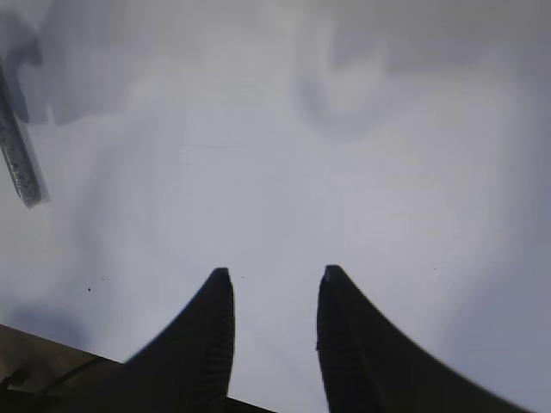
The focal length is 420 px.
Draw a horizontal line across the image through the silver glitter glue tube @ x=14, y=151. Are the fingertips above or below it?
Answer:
below
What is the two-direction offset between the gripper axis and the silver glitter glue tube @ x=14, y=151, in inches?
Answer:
8.0 left / 1.5 down
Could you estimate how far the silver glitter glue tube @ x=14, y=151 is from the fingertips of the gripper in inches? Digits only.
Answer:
12.2
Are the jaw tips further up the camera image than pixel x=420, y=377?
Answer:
yes
